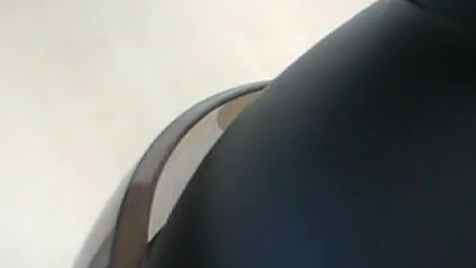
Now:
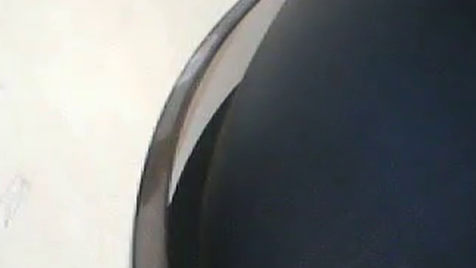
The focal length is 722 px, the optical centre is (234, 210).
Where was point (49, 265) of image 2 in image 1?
out of view
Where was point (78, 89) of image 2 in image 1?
[33, 230]
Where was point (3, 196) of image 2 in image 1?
out of view
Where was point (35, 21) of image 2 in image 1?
out of view
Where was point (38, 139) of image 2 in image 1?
out of view
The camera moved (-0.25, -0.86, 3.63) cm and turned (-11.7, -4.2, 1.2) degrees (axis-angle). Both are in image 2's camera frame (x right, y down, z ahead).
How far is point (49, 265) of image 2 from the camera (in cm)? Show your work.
Match in image 1: out of view, so can't triangulate
Depth by eye: about 46.6 cm
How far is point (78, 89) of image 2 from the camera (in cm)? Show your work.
Match in image 1: (33, 230)
Lens distortion: small
Without the rotation = (33, 230) rotated by (11.7, 4.2, -1.2) degrees = (86, 86)
Shift in x = 86 - 78 = 8 px, too small to triangulate
Depth by eye: about 50.0 cm
